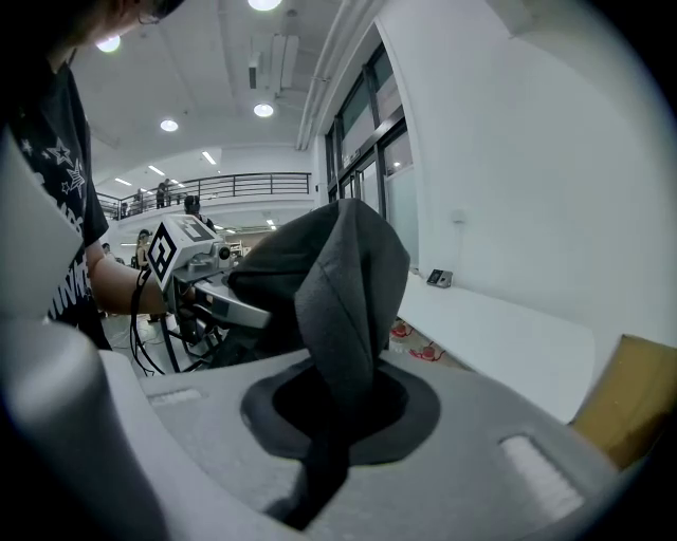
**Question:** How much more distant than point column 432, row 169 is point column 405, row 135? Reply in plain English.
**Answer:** Estimated 0.58 meters.

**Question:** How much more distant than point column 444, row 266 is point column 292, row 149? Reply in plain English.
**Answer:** Estimated 3.99 meters.

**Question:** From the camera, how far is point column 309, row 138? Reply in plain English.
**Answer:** Maybe 4.68 meters.

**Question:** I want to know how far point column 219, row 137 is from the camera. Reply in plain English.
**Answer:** Approximately 3.82 meters.

